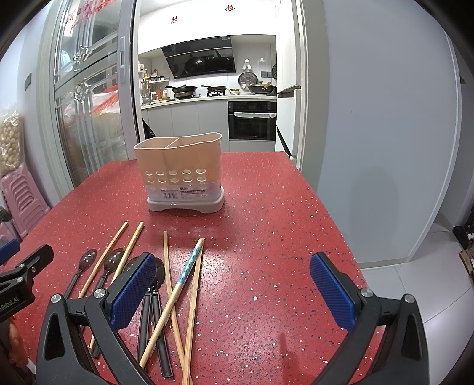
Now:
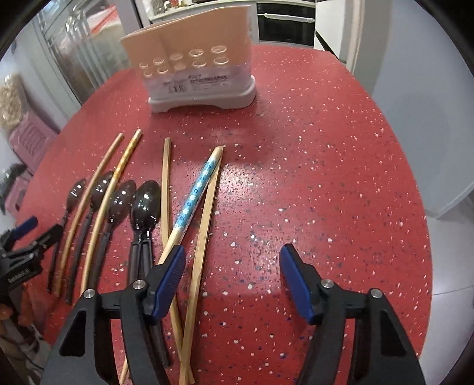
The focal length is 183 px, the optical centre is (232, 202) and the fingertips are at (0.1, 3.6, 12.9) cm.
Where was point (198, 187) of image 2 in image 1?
[190, 261]
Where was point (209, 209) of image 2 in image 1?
[198, 275]
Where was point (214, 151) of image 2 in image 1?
[198, 241]
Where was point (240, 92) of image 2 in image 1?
[213, 201]
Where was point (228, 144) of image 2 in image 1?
[206, 237]
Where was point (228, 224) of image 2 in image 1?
[210, 283]
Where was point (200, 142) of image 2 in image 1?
[188, 236]
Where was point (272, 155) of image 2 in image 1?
[235, 243]
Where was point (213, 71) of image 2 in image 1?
[196, 186]
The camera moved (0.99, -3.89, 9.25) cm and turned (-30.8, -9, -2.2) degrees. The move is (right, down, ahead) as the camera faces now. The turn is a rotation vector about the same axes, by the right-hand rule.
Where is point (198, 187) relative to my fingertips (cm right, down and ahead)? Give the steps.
Match in image 1: (190, 261)
Lens distortion: too large to triangulate
Depth ≈ 14.5 cm
Right of the camera = (x - centre x) × depth / focal length = (198 - 232) × 14.5 / 183 = -2.7 cm
Down from the camera = (y - centre y) × depth / focal length = (187 - 202) × 14.5 / 183 = -1.2 cm
Offset = (right, down, depth) - fingertips = (-2.7, -1.2, 14.5) - (0.1, 3.6, 12.9) = (-2.8, -4.8, 1.6) cm
Between the fingers? no
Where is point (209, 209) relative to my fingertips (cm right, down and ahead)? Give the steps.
Match in image 1: (198, 275)
Lens distortion: too large to triangulate
Depth ≈ 14.2 cm
Right of the camera = (x - centre x) × depth / focal length = (209 - 232) × 14.2 / 183 = -1.8 cm
Down from the camera = (y - centre y) × depth / focal length = (209 - 202) × 14.2 / 183 = 0.5 cm
Offset = (right, down, depth) - fingertips = (-1.8, 0.5, 14.2) - (0.1, 3.6, 12.9) = (-1.9, -3.1, 1.3) cm
Between the fingers? no
